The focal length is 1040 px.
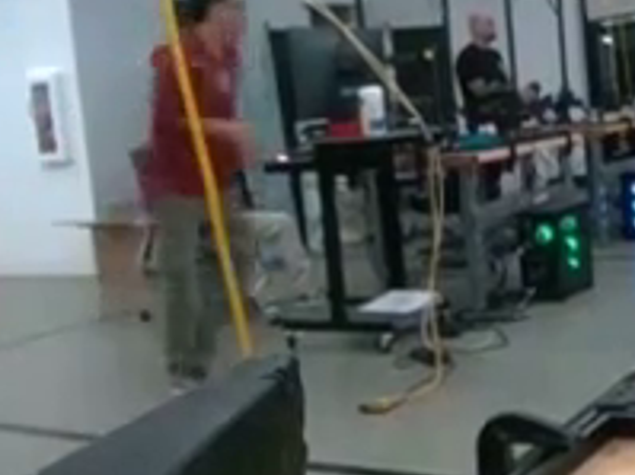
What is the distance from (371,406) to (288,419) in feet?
11.95

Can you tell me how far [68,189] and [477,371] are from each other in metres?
3.37

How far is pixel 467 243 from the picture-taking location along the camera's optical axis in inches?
178.61

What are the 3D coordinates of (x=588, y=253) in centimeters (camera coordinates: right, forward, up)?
(130.8, 487.8, -8.1)

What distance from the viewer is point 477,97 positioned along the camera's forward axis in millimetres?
4837

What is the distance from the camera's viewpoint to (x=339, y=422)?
3592mm

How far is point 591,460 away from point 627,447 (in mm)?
33

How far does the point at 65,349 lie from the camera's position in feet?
16.44

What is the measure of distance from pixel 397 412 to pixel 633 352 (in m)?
0.96

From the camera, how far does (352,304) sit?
4948 millimetres

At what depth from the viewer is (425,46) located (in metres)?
4.76

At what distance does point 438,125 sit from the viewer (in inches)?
181.67

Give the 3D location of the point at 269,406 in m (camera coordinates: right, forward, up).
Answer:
(-0.004, 0.098, -0.015)

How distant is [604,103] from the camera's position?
518.4 cm

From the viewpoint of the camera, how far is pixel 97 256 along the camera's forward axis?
21.073ft

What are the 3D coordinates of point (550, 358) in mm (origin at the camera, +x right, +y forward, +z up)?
(895, 3917, -469)
